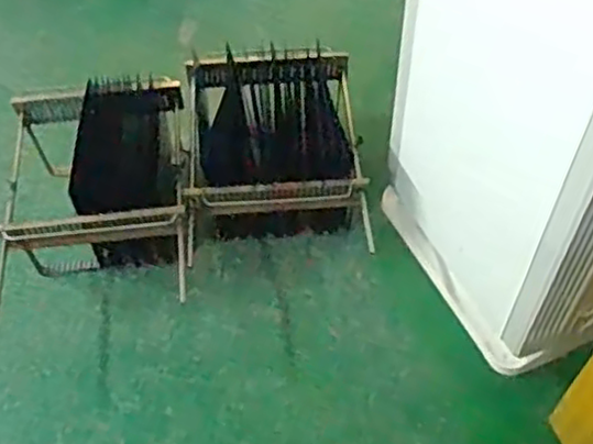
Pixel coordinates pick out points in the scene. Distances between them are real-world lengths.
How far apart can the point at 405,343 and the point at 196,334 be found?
0.517 meters

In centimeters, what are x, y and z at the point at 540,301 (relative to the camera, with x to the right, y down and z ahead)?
(49.5, 16.2, 150.9)

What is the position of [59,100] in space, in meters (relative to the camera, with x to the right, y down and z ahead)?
(-0.617, -0.317, 1.983)

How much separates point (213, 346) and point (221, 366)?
58 mm

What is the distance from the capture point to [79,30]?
2.432 metres

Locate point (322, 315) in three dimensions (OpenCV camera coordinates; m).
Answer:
(0.065, 0.230, 1.837)

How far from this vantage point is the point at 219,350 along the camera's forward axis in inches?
71.23

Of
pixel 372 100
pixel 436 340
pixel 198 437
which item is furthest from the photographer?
pixel 372 100

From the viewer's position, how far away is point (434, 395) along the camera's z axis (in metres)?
1.799

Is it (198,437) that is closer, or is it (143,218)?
(198,437)

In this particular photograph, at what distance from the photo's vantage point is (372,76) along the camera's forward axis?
229.6cm

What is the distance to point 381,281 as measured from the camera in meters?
1.930

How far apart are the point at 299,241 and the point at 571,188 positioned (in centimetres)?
90.4

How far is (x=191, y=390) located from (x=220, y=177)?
0.521 meters

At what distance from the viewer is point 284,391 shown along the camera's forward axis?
176.1 cm

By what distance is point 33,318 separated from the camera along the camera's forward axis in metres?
1.828

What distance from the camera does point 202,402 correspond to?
1708 mm

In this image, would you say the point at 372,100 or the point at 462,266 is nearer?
the point at 462,266

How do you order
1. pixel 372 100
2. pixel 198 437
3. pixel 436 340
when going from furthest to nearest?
1. pixel 372 100
2. pixel 436 340
3. pixel 198 437

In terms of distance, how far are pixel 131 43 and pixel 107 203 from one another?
0.710m

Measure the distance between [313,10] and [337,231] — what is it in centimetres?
93.4

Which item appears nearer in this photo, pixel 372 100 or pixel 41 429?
pixel 41 429

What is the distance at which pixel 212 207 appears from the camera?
1.835 m
